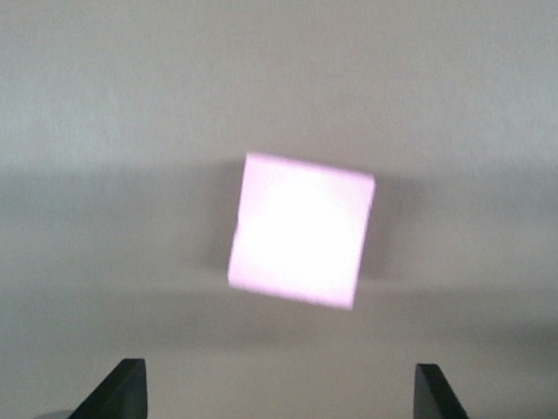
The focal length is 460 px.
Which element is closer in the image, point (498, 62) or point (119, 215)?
point (498, 62)

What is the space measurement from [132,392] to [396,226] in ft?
0.57

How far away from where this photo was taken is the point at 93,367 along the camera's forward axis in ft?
0.97

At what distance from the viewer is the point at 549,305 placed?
0.851 ft

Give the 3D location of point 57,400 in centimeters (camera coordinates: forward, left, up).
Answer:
(30.0, 14.2, -12.3)

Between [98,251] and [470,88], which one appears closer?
[470,88]

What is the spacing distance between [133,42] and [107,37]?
0.051 ft

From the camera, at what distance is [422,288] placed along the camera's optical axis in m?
0.27

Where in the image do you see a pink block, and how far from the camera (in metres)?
(300, 230), 0.209 metres

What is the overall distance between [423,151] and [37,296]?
25.1cm

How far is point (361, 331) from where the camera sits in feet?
0.90

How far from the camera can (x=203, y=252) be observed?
278 millimetres

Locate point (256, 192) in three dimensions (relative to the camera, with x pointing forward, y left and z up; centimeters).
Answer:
(20.9, 1.0, 0.8)

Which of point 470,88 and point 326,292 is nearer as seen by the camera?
point 326,292

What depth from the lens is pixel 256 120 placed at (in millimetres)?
265

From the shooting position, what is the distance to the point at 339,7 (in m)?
0.25

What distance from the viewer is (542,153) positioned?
25.0cm

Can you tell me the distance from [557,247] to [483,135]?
79mm
